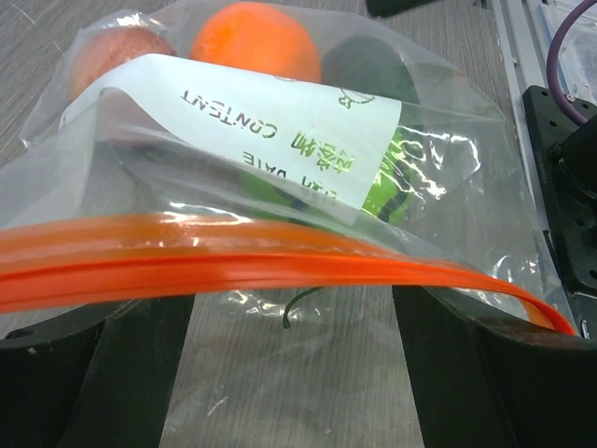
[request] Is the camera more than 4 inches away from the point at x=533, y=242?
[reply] Yes
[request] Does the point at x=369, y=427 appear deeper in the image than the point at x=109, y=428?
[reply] Yes
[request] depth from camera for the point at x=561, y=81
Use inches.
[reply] 13.9 inches
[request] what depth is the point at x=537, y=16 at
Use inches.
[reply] 16.7 inches
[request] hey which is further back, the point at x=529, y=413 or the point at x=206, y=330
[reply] The point at x=206, y=330
